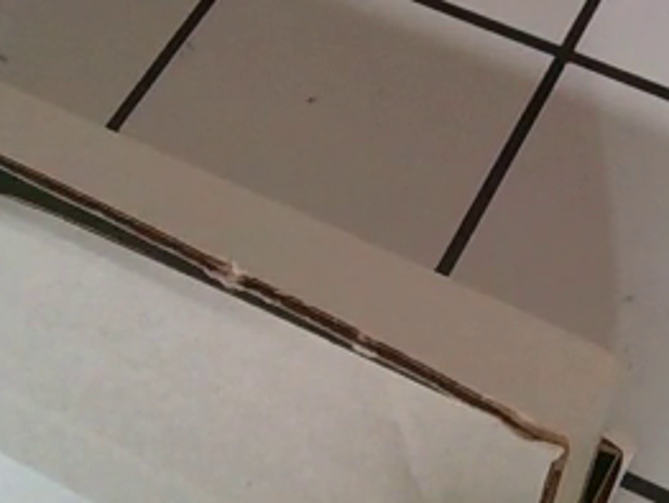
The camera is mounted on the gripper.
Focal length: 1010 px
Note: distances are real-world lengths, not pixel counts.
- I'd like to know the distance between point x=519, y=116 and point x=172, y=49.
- ~0.100 m
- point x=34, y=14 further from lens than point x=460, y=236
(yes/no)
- yes
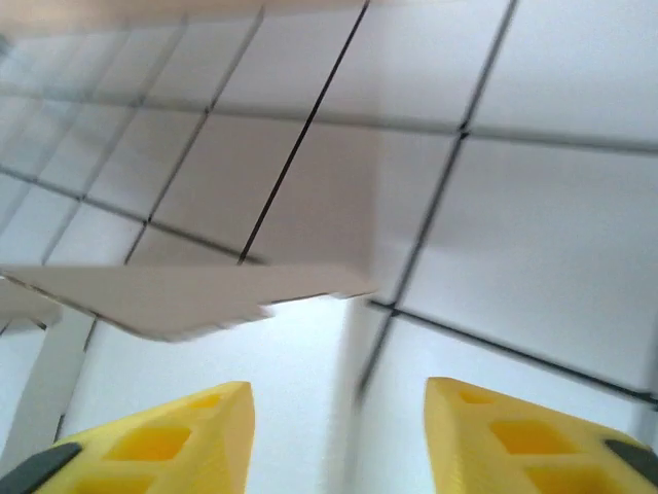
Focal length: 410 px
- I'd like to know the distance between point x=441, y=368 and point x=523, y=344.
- ~0.034 m
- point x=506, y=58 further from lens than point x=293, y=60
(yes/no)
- no
